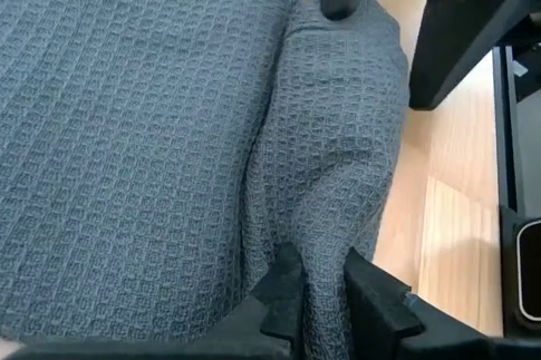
alignment move for the roll at column 314, row 262? Round it.
-> left: 0.00 metres, up: 0.01 metres
Can you tell how far the roll at column 314, row 262 is from the camera?
A. 0.05 metres
B. 0.16 metres
C. 0.28 metres
D. 0.09 metres
-> D
